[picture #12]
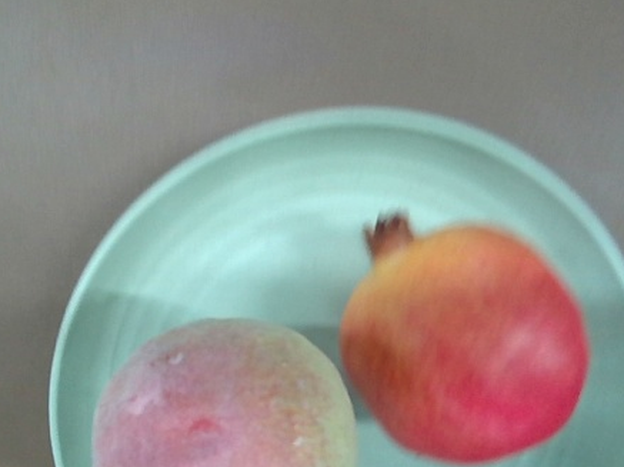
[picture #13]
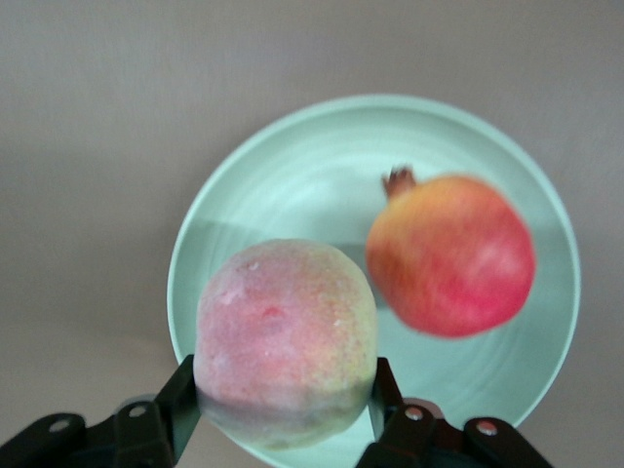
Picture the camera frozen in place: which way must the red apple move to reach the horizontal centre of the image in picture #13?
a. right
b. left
b. left
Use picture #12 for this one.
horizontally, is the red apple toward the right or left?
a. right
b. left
a. right
